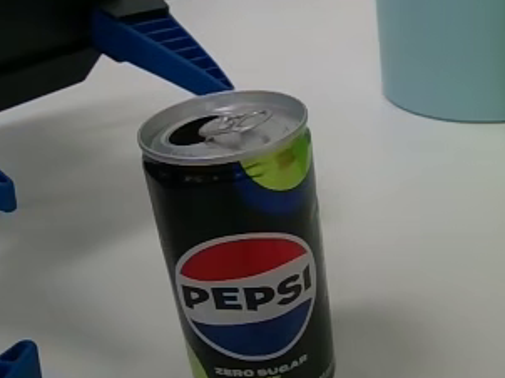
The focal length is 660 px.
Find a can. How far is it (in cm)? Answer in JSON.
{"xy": [234, 201], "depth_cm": 18.2}
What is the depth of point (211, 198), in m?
0.18
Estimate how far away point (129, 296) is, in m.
0.30
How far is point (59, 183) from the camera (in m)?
0.42
